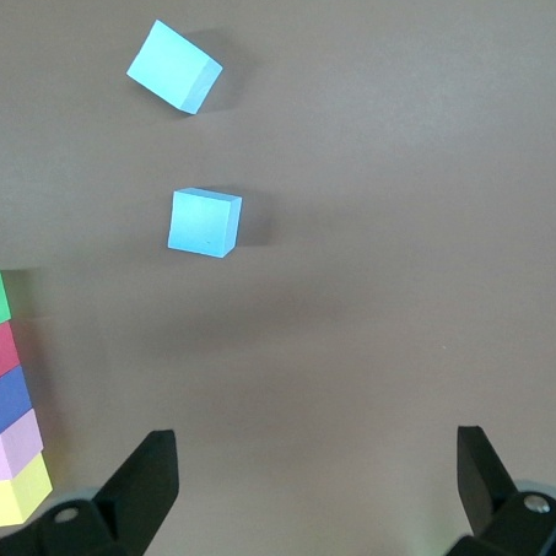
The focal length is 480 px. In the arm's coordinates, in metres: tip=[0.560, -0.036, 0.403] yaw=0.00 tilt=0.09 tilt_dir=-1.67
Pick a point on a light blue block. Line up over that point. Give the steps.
Light blue block: at (169, 65)
Going straight down, the gripper lands at: (339, 242)
Error right in the picture ≈ -0.161 m
Error up in the picture ≈ 0.188 m
Picture right, in the arm's axes = (cos(yaw), sin(yaw)) = (cos(0.00), sin(0.00)) = (1.000, 0.000)
Picture up, in the arm's axes = (-sin(yaw), cos(yaw)) = (0.000, 1.000)
Move = error right · picture right + error up · picture up = -0.161 · (1.000, 0.000) + 0.188 · (0.000, 1.000) = (-0.161, 0.188) m
New position = tip + move = (0.560, -0.036) + (-0.161, 0.188) = (0.399, 0.152) m
Distance to move = √((-0.161)² + 0.188²) = 0.248 m
Lined up before the move (within 0.02 m)? 0.248 ≥ 0.02, so no
